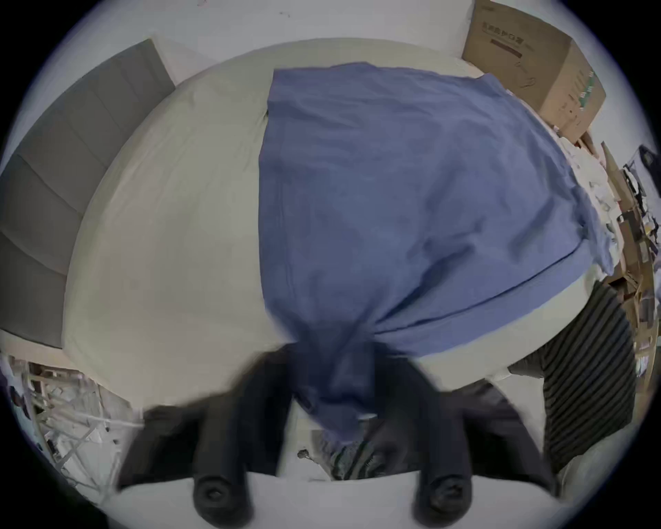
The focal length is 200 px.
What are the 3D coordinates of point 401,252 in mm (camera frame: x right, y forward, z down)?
(55, 146, -10)

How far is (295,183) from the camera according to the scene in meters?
0.159

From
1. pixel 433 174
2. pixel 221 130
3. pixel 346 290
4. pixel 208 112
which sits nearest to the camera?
pixel 346 290

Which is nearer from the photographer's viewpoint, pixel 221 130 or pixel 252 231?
pixel 252 231

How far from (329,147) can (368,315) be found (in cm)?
15.1

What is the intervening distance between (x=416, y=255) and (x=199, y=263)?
17.6cm

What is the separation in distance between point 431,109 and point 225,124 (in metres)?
0.282

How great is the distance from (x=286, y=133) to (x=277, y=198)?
0.279 feet

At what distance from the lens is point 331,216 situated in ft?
0.494

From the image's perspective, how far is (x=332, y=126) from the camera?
0.555ft

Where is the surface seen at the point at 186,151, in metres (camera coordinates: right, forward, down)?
(-0.202, 0.194, -0.161)

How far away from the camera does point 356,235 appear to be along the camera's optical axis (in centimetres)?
14.7

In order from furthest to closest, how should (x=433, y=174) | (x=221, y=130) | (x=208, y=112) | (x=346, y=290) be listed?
(x=208, y=112) > (x=221, y=130) > (x=433, y=174) > (x=346, y=290)

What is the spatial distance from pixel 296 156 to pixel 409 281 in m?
0.147

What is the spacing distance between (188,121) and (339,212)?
37.2 cm

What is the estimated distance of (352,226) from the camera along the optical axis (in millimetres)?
149

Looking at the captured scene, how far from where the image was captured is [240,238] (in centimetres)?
14.1

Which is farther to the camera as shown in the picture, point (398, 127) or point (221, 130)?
point (221, 130)

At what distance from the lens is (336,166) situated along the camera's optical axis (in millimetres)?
161

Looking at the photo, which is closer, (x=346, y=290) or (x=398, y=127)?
(x=346, y=290)

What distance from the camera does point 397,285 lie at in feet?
0.451

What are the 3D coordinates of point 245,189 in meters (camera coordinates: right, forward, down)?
(-0.076, 0.156, -0.068)

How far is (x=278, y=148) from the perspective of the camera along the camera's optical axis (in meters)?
0.167
